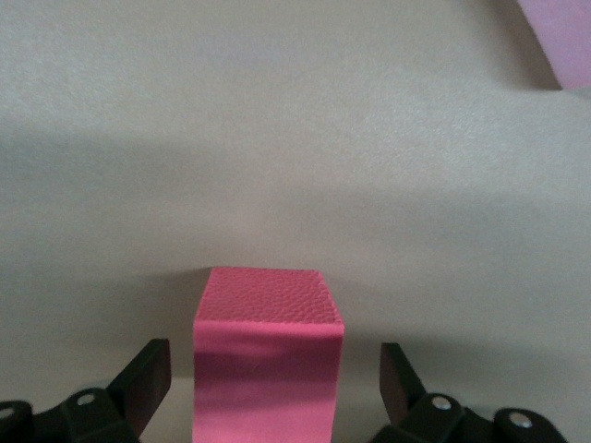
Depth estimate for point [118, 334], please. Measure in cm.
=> 19.4
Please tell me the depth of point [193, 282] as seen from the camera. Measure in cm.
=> 19.3
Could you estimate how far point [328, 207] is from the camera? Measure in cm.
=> 19.2
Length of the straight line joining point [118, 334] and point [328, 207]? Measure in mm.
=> 134
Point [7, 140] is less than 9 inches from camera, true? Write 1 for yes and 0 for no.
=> 1
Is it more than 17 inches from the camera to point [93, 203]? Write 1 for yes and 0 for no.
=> 0
